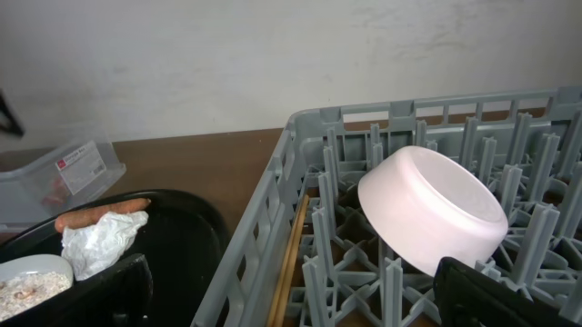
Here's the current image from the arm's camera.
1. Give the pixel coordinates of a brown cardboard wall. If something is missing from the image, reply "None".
None
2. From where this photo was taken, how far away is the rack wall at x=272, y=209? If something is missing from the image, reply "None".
Around 28.9 cm.
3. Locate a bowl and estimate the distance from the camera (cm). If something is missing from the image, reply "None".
x=432, y=209, 20.7 cm
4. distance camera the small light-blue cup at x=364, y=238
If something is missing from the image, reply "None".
None
